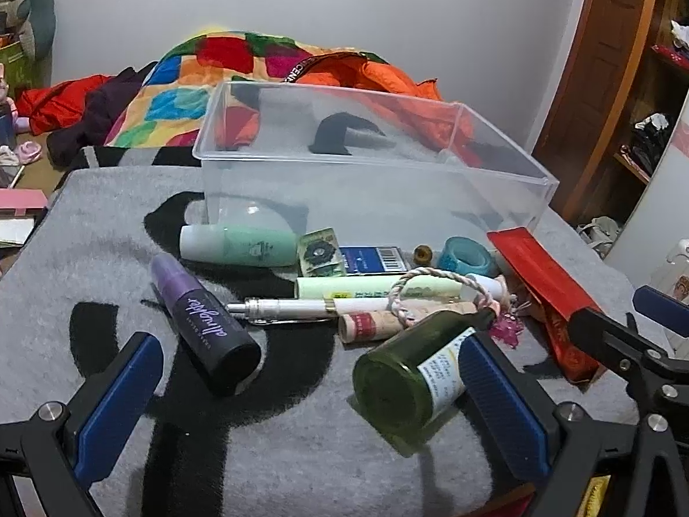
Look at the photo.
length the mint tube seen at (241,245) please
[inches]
close to 2.8in
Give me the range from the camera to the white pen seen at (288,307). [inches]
The camera is 7.2in from the white pen seen at (288,307).
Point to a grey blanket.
(288,456)
